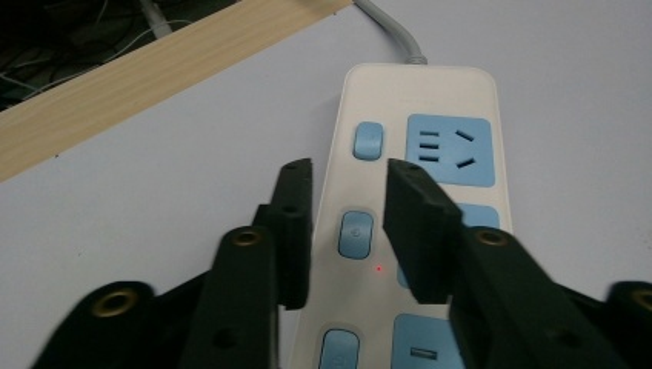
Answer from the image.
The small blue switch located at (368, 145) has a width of one centimetre.
